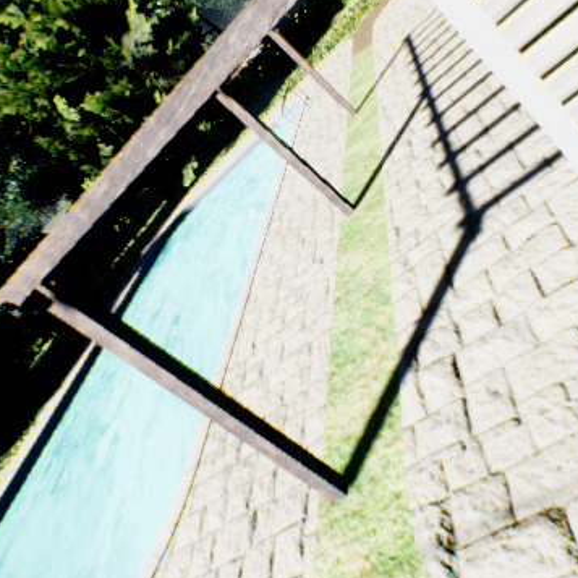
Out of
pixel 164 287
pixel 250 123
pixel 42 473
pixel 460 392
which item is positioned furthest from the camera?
pixel 164 287

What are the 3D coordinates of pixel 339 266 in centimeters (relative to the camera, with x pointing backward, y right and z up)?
(-764, 75, 39)

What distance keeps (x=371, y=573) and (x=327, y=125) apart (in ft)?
37.8

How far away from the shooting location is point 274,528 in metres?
5.29

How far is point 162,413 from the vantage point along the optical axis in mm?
17395

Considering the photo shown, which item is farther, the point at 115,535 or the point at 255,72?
the point at 255,72

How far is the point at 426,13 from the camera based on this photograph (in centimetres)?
1305

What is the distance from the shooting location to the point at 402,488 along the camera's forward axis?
4.33 meters

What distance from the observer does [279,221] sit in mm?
11429

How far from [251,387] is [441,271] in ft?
10.6

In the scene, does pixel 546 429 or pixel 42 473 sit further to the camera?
pixel 42 473

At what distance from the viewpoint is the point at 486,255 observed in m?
5.12

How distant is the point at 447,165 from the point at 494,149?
2.63 feet

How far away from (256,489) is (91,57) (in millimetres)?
23694

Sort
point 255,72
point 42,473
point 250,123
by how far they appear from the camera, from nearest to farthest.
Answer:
point 250,123
point 42,473
point 255,72

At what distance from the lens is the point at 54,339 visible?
3126cm

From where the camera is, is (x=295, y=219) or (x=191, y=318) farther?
(x=191, y=318)

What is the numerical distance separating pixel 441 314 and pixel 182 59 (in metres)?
24.0

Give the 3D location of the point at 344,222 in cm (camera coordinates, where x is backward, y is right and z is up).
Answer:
(-851, 93, 115)

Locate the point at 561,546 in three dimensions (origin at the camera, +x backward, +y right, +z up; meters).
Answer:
(-3.16, 1.54, -1.41)

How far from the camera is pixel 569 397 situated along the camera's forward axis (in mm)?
3591

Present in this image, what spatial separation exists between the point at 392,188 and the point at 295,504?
15.1ft

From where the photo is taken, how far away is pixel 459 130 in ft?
23.8
